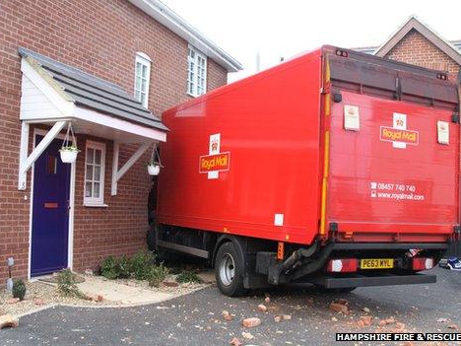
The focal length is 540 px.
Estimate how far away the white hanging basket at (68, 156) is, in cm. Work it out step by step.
Edges: (59, 152), (78, 152)
Real span ≈ 28.9 cm
Span in the image = 78 - 59 = 19 px
Distance = focal length · real span / span in the image = 540 · 28.9 / 19 = 821.4 cm
